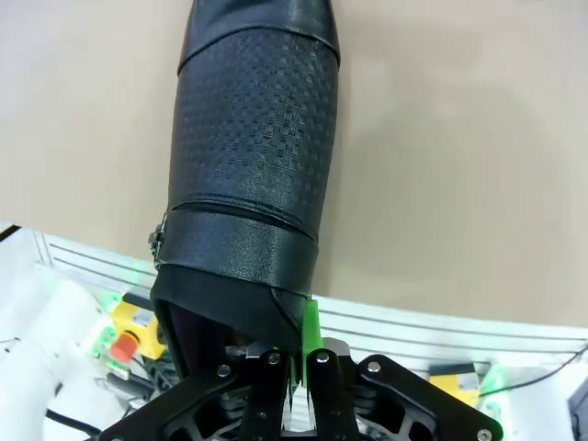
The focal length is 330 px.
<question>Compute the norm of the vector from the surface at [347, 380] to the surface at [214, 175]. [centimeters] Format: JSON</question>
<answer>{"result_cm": 8.2}</answer>
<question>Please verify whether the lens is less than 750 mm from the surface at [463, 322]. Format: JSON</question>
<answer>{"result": true}</answer>
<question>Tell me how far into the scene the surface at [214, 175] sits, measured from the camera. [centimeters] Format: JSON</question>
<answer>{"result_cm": 11.3}</answer>
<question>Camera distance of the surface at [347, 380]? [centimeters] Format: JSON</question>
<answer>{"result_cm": 9.8}</answer>
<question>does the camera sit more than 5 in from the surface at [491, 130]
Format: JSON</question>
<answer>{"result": true}</answer>
